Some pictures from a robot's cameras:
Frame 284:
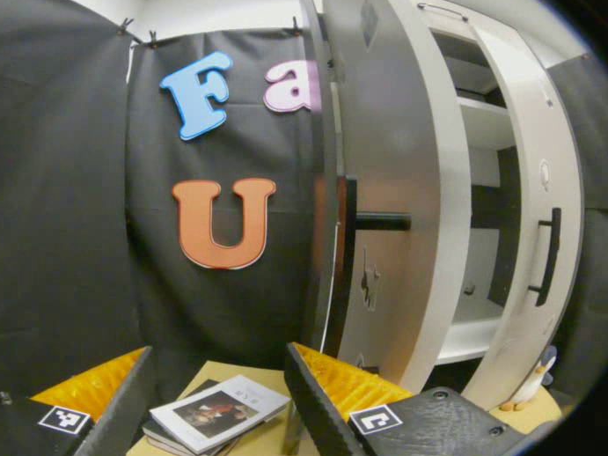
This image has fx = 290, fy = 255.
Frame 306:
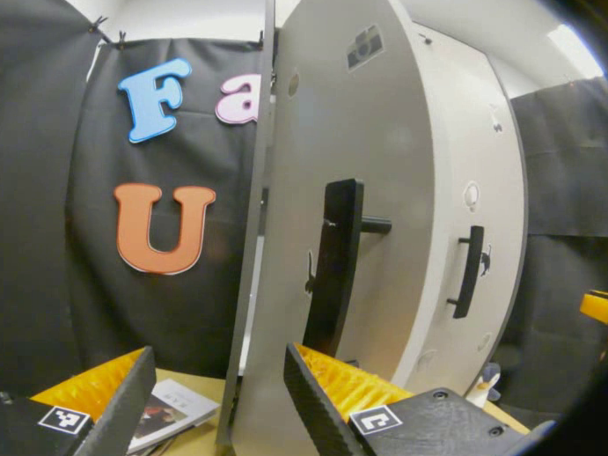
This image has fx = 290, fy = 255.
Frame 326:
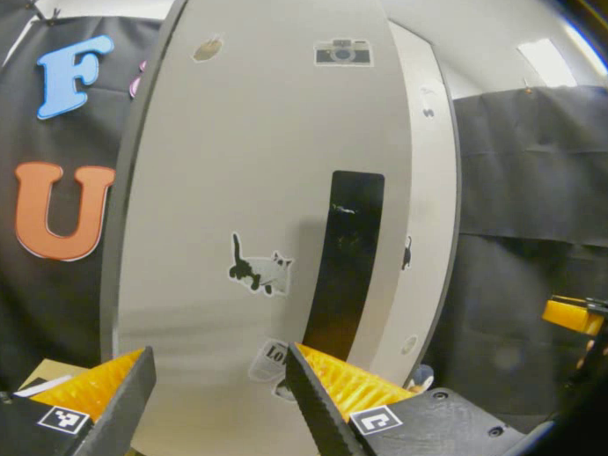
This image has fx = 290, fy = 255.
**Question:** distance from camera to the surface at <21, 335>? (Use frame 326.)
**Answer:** About 516 millimeters from the camera.

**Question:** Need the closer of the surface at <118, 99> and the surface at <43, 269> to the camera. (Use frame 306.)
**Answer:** The surface at <43, 269> is closer.

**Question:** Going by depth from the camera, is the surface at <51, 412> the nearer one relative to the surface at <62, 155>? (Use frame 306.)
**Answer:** yes

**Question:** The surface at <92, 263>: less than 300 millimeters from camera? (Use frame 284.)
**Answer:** no

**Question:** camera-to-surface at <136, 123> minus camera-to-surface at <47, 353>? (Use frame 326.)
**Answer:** Just about -313 millimeters.

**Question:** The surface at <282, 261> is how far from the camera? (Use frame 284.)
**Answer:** Roughly 951 millimeters from the viewpoint.

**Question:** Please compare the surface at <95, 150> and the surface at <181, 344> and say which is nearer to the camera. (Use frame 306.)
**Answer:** That would be the surface at <95, 150>.

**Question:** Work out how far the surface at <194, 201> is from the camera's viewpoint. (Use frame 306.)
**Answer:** About 870 millimeters from the camera.

